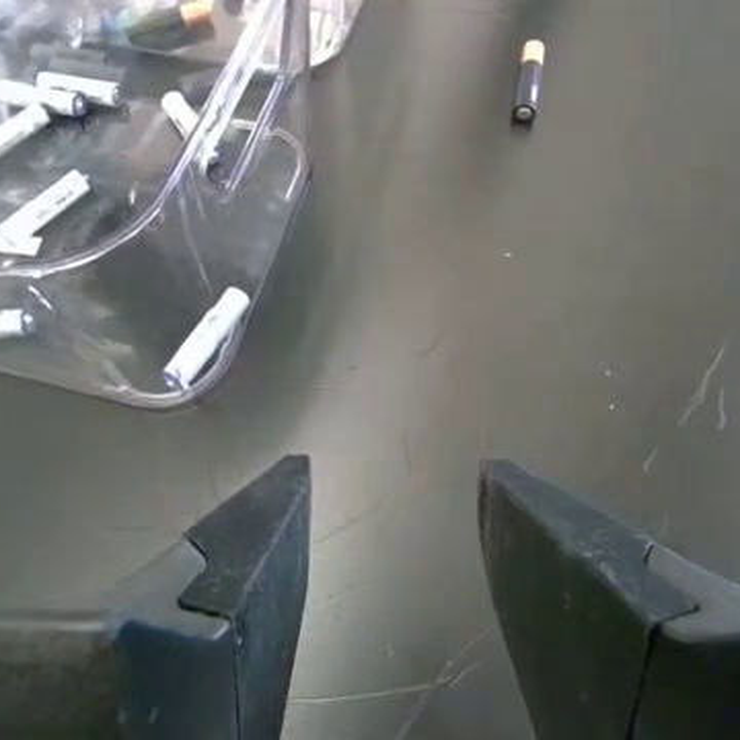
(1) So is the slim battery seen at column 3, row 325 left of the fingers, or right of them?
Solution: Left.
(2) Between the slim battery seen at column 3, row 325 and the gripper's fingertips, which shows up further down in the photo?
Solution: The gripper's fingertips.
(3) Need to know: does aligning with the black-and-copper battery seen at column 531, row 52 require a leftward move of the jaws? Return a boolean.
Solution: False
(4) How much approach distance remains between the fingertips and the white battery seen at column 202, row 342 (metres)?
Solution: 0.15 m.
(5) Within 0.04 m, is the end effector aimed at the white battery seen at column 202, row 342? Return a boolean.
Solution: False
